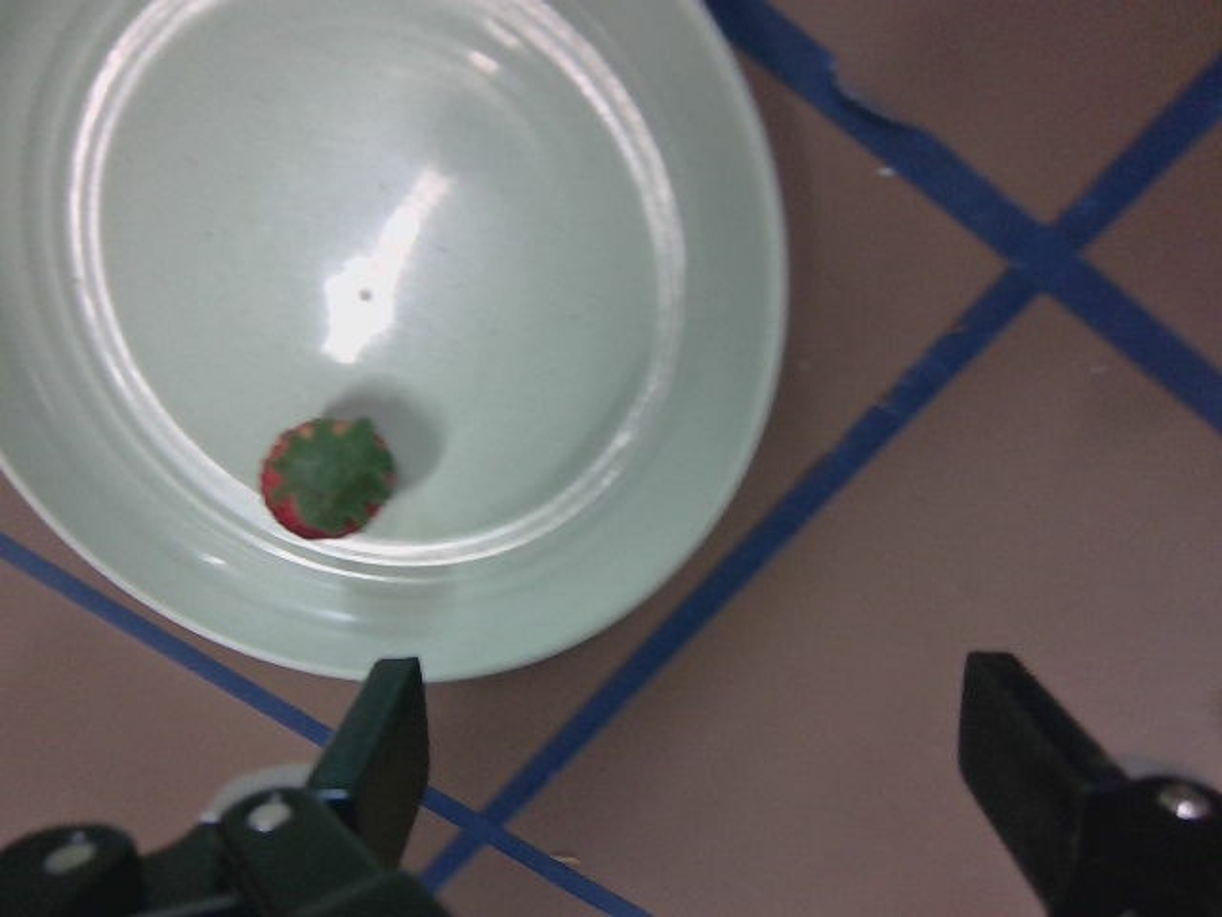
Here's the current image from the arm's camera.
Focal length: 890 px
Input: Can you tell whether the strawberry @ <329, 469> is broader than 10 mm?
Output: yes
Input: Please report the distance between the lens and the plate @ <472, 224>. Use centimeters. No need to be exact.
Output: The camera is 20 cm from the plate @ <472, 224>.
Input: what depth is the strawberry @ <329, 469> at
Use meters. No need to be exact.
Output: 0.21 m from the camera.
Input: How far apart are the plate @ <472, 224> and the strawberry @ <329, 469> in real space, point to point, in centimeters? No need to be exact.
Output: Looks like 7 cm.
